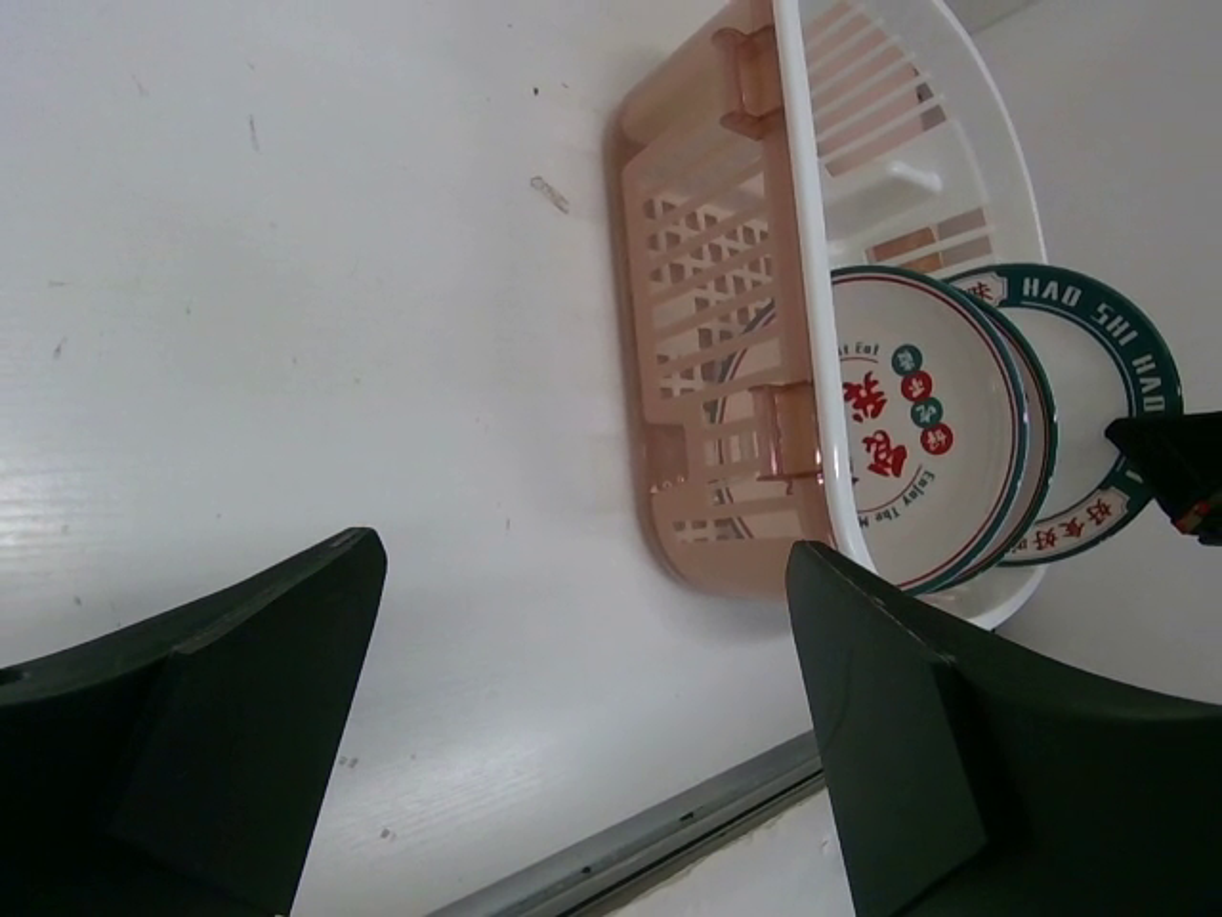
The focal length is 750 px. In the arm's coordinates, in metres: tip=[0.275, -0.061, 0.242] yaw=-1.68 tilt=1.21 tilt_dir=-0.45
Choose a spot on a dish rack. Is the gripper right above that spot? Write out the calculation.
Dish rack: at (812, 138)
Where the gripper would land: (245, 583)
Gap right in the image ~ 0.185 m
Gap up in the image ~ 0.209 m
Image right, in the arm's axes = (cos(yaw), sin(yaw)) = (cos(-1.68), sin(-1.68)) = (-0.109, -0.994)
Image up, in the arm's axes = (-sin(yaw), cos(yaw)) = (0.994, -0.109)
Move = gap right * image right + gap up * image up = 0.185 * (-0.109, -0.994) + 0.209 * (0.994, -0.109) = (0.188, -0.207) m
Target = tip + move = (0.275, -0.061) + (0.188, -0.207) = (0.463, -0.268) m
Length of the move = sqrt(0.188**2 + (-0.207)**2) = 0.280 m
Lined up (within 0.02 m)? 0.280 >= 0.02, so no
